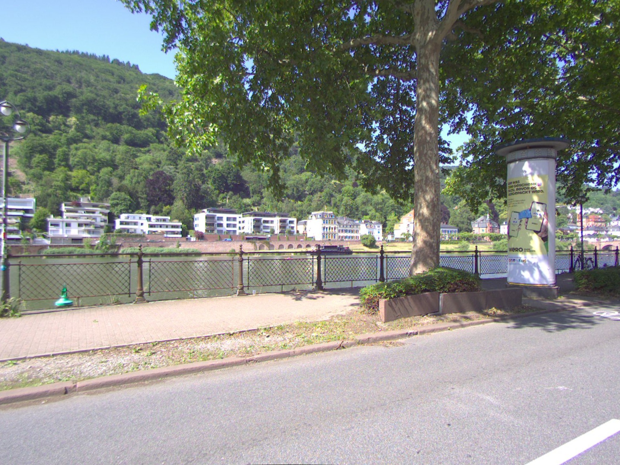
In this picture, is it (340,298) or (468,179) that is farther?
(468,179)

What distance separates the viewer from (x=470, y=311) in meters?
8.22

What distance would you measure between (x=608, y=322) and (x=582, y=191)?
56.4 feet

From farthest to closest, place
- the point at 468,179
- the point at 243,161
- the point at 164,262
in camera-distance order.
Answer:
1. the point at 468,179
2. the point at 243,161
3. the point at 164,262

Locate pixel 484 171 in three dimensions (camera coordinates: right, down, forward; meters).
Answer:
(8.88, -2.98, 19.89)

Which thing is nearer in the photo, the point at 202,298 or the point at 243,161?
the point at 202,298

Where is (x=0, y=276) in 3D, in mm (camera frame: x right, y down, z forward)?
(-5810, 797, 6917)

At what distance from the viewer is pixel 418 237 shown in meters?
9.04

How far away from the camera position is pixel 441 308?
8.11m

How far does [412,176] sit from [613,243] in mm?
19704

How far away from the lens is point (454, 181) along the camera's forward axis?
23726 mm

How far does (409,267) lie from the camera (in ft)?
30.1

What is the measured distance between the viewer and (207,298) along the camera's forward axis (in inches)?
350

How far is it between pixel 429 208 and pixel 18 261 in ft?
29.0

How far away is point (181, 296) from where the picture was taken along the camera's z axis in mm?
9063

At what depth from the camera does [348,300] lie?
8825 millimetres

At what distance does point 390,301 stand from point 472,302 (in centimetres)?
251

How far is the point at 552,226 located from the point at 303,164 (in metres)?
7.40

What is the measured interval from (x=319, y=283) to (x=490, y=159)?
1223 centimetres

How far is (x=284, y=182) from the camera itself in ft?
33.3

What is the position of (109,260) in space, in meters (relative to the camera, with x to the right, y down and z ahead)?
(-4.54, 0.62, 8.42)

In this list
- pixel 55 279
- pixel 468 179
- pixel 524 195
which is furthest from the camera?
pixel 468 179

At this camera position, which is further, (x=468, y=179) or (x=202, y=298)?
(x=468, y=179)
